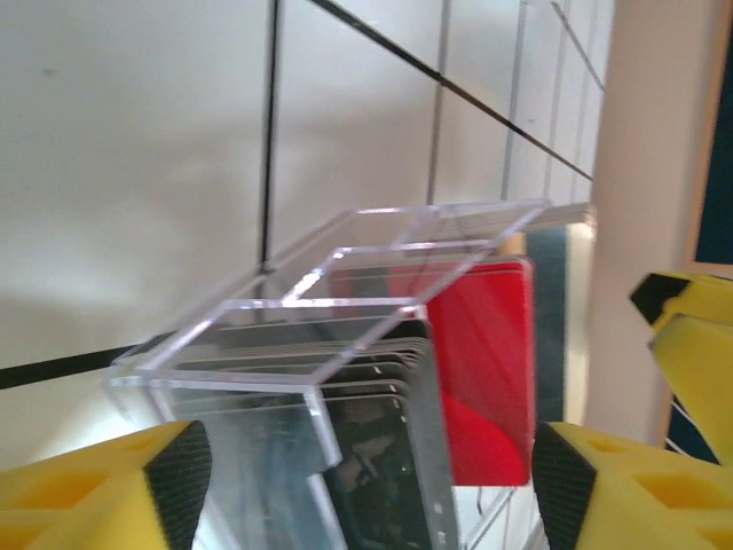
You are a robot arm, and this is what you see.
<question>The surface at [23, 207] is how far from the camera in inches? Digits only.</question>
<answer>3.3</answer>
<question>whats closer to the camera the surface at [498, 350] or the surface at [647, 144]</question>
<answer>surface at [498, 350]</answer>
<question>How much distance separates the camera from the surface at [168, 471] in inches? Digits only.</question>
<answer>3.0</answer>
<question>Let me check the distance from the surface at [23, 207] to the surface at [544, 463]. (in inches) Digits only.</question>
<answer>4.3</answer>
<question>In this image, is the surface at [623, 110] over 11 inches away from the camera? True or false?</question>
<answer>True</answer>
<question>How far back from the lens is the surface at [544, 463] in inches? Digits only.</question>
<answer>3.4</answer>
<question>Depth estimate for the surface at [475, 52], please. (in inches) Digits only.</question>
<answer>9.1</answer>
